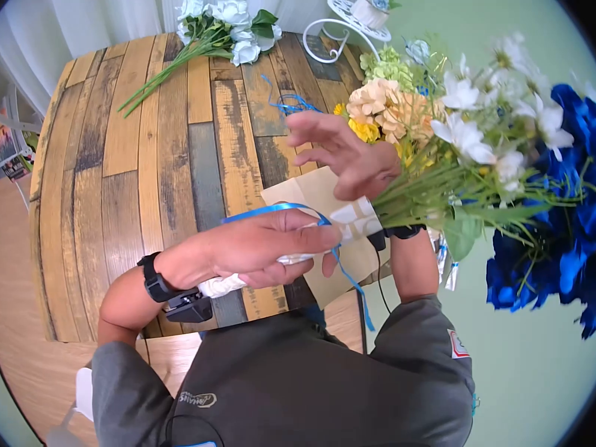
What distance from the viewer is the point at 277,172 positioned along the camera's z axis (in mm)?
463

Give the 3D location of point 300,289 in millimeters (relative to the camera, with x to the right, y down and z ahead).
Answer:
(6, 127, 432)

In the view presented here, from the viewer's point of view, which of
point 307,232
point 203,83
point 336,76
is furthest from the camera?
point 336,76

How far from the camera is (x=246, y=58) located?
0.46 metres

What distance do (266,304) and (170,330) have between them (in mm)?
189

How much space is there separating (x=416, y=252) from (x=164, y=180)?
1.486 ft

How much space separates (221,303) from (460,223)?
37.9 centimetres

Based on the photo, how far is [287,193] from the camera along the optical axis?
0.45m

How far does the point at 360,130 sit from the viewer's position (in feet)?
1.53

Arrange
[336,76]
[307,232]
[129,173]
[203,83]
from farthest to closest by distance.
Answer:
1. [336,76]
2. [203,83]
3. [129,173]
4. [307,232]

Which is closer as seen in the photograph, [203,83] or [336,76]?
[203,83]

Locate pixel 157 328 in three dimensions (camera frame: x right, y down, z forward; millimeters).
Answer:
(-252, 193, 327)

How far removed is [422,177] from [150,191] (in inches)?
16.99

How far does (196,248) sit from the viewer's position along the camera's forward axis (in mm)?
204

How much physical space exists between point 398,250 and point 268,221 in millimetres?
221

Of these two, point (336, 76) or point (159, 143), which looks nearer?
point (159, 143)

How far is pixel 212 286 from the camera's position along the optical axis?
250 mm

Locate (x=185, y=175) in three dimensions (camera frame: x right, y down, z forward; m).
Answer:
(-0.215, -0.092, 0.396)

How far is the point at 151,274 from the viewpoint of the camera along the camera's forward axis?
0.22 metres

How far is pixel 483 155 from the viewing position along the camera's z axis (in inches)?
4.36

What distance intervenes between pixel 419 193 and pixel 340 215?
0.07 m

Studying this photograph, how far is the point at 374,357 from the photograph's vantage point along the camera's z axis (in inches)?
10.39
